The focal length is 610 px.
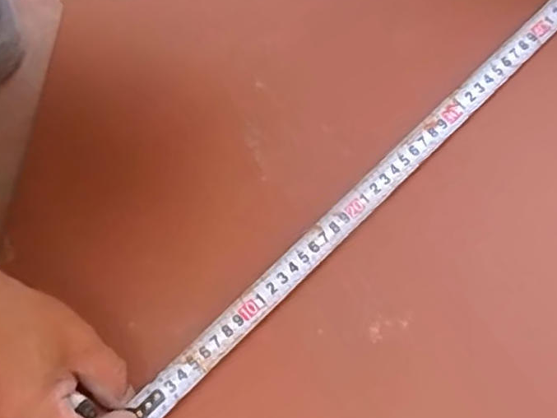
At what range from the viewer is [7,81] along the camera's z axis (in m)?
0.556

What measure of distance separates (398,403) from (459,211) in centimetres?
13.7

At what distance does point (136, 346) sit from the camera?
1.412 ft

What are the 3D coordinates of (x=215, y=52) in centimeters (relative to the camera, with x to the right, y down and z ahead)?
(-4.9, -13.0, 52.2)

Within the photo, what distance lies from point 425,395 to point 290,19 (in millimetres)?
312

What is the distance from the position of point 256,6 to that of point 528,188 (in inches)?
10.60

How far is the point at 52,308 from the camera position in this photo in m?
0.378

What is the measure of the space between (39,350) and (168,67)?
0.272 metres

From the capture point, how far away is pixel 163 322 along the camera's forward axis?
1.424 ft

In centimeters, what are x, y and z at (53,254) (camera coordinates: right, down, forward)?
(-15.9, 3.4, 46.6)

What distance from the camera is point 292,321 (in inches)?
15.86

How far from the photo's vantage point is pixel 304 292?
16.02 inches

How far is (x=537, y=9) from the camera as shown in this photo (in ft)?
1.472

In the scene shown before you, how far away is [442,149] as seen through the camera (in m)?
0.425

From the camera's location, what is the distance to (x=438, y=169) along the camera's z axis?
0.421m

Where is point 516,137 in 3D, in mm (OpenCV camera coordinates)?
(171, -51, 419)

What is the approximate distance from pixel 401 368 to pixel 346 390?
3.7cm

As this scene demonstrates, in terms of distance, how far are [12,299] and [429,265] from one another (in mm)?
255
